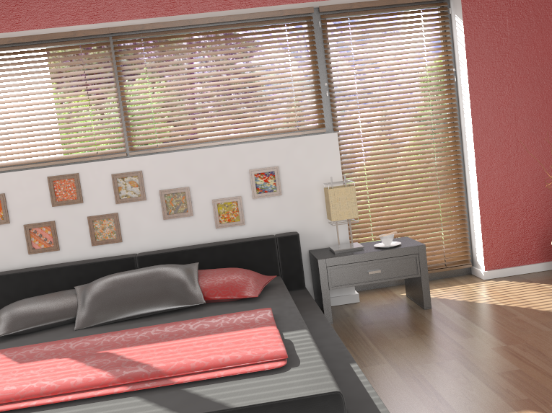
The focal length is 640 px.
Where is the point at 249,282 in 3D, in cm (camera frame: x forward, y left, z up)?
(371, 15, -44)

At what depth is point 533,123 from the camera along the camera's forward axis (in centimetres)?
462

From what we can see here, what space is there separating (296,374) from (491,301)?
7.08 feet

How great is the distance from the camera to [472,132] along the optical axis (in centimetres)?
459

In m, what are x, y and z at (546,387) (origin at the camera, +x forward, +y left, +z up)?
(2.69, -1.16, -0.77)

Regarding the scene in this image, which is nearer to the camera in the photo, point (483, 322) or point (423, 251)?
point (483, 322)

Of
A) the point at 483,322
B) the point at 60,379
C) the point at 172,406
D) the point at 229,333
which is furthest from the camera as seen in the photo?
the point at 483,322

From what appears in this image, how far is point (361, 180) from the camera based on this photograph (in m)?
4.70

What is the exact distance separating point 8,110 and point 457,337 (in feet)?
10.8

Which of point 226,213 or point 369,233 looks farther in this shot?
point 369,233

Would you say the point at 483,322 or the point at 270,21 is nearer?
the point at 483,322

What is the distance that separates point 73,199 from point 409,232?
7.93 ft

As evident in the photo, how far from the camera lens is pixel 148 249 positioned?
4.34 meters

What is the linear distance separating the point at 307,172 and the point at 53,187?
168 cm

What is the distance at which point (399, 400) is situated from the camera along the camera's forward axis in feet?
9.03

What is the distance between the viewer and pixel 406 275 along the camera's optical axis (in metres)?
4.06

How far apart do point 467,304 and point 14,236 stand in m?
2.99

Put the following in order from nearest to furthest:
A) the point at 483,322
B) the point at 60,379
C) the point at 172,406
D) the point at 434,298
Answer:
the point at 172,406, the point at 60,379, the point at 483,322, the point at 434,298

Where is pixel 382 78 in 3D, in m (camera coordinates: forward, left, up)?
(4.68, -0.78, 0.94)

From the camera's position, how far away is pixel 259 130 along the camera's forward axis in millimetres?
4677

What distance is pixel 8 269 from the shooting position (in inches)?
168

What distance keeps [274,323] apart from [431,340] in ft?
3.29

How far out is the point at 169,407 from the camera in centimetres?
221
